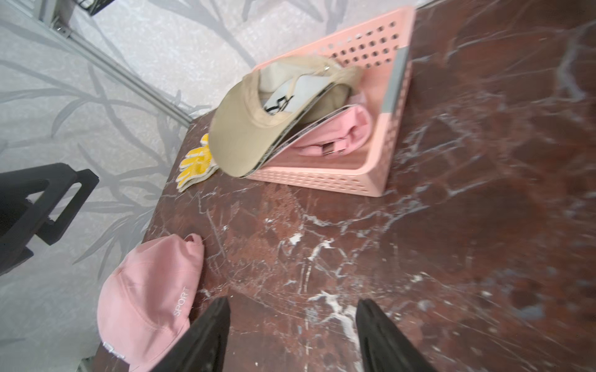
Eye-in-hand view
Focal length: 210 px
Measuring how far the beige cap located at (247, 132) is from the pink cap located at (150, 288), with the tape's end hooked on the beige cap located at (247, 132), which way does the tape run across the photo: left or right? left
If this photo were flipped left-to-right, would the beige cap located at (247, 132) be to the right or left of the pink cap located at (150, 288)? left
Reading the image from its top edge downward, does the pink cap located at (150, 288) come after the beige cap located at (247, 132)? yes
